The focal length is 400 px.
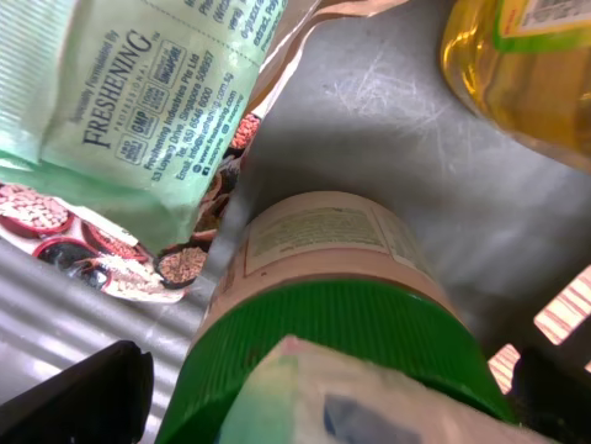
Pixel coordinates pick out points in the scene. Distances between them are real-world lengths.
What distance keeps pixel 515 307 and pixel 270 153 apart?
9.9cm

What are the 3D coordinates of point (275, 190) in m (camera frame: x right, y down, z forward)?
(-0.007, -0.010, 0.135)

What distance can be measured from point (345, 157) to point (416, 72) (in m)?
0.034

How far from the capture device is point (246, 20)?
0.070 m

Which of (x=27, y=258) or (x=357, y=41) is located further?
(x=27, y=258)

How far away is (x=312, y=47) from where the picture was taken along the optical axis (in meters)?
0.117

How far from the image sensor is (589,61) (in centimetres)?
5.6

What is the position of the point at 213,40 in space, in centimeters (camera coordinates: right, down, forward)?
(-1.4, -3.2, 7.0)

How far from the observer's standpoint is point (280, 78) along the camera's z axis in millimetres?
106

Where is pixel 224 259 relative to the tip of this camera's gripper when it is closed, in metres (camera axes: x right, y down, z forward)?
(-0.030, -0.021, 0.050)

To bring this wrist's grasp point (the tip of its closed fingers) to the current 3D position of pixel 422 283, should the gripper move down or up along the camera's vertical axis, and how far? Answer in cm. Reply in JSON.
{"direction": "up", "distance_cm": 2.1}

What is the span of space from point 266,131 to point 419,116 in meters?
0.048

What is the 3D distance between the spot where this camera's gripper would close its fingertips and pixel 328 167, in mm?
64

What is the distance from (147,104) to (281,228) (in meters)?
0.047

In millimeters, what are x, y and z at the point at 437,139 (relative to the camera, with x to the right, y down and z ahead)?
(46, -26, 126)

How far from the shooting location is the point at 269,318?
0.229 feet

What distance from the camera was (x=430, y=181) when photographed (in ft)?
0.431

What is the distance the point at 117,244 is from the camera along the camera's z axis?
0.124m

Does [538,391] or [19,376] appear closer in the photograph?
[538,391]

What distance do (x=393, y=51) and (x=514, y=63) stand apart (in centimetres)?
4.6

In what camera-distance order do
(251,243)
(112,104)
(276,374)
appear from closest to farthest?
(276,374) < (112,104) < (251,243)

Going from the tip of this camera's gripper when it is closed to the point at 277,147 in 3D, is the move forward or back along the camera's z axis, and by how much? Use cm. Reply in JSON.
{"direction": "forward", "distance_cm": 3.4}

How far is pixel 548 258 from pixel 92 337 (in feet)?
0.557

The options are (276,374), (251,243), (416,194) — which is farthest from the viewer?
(416,194)

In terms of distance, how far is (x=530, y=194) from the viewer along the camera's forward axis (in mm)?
130

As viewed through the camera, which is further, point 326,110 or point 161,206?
point 326,110

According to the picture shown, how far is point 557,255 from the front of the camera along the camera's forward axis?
0.129 meters
